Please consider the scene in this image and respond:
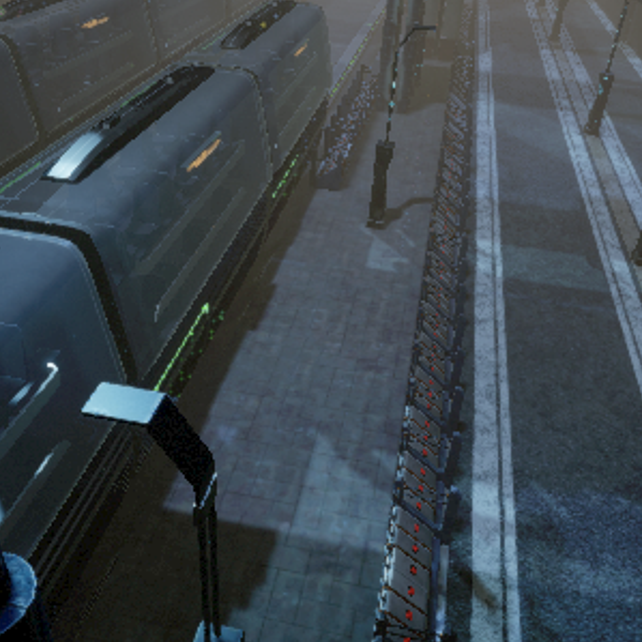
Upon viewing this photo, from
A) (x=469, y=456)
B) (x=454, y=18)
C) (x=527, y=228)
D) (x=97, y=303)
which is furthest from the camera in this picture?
(x=454, y=18)

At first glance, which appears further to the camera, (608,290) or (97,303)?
(608,290)

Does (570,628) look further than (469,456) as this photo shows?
No

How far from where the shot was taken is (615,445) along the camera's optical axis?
525 inches

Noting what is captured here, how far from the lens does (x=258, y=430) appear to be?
13079 mm

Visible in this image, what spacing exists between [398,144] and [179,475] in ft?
57.2

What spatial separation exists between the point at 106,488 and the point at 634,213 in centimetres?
1877

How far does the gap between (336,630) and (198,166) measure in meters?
8.00

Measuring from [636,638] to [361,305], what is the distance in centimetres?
902

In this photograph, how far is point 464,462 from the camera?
41.7ft

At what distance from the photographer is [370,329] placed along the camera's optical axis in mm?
15951

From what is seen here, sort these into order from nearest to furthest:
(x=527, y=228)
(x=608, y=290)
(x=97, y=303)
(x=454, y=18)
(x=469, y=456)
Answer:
(x=97, y=303) → (x=469, y=456) → (x=608, y=290) → (x=527, y=228) → (x=454, y=18)

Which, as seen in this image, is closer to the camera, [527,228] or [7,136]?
[7,136]

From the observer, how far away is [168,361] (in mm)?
11887

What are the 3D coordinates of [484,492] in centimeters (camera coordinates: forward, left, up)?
(1217, -287, -301)

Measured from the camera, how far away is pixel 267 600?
1026 centimetres

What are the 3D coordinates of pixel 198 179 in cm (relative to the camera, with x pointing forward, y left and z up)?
(1348, 241, 281)

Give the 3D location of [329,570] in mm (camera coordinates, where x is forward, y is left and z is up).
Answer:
(10736, -136, -3832)

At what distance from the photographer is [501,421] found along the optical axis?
1368 centimetres

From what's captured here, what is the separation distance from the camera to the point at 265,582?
1049 cm

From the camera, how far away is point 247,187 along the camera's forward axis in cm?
1731

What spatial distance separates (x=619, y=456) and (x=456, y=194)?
10864 mm

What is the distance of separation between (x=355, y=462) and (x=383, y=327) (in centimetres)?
432
